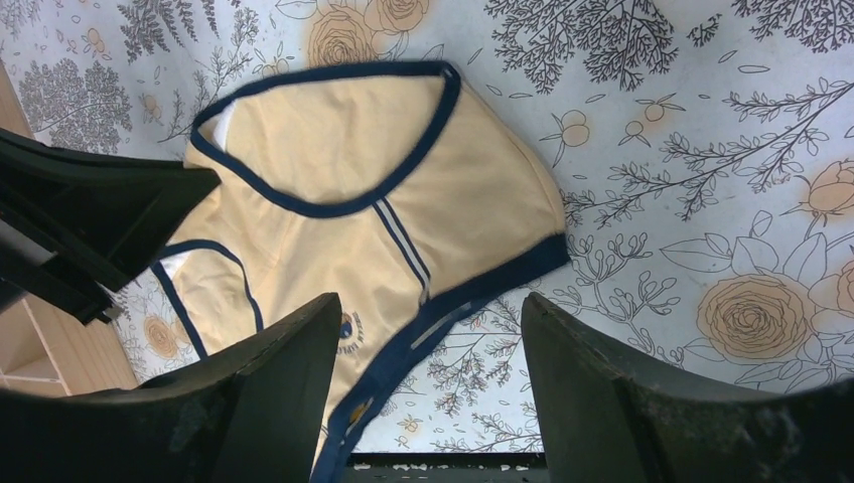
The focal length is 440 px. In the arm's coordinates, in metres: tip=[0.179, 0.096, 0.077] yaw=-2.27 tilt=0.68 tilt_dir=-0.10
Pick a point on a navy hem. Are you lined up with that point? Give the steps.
Navy hem: at (404, 69)
Spot straight below the gripper: (492, 240)
Gap right in the picture ≈ -0.046 m
Gap up in the picture ≈ 0.079 m
Picture right, in the arm's axes = (cos(yaw), sin(yaw)) = (cos(-2.27), sin(-2.27)) = (-0.644, -0.765)
Picture up, in the arm's axes = (-sin(yaw), cos(yaw)) = (0.765, -0.644)
Move = gap right × picture right + gap up × picture up = -0.046 × (-0.644, -0.765) + 0.079 × (0.765, -0.644) = (0.090, -0.016) m
Goal = tip + move = (0.179, 0.096) + (0.090, -0.016) = (0.269, 0.080) m
Distance to move = √(0.090² + (-0.016)²) = 0.091 m
Lined up (within 0.02 m)? 0.091 ≥ 0.02, so no
